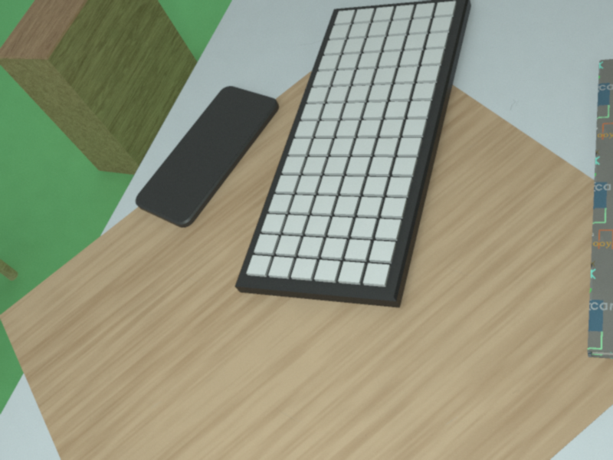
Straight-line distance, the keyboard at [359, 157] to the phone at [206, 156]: 15 cm.
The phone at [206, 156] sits 67 cm from the camera.
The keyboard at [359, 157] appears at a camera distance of 59 cm.
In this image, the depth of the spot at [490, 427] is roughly 46 cm.
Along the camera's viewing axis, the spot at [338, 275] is 54 cm out.
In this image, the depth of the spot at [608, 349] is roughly 45 cm.
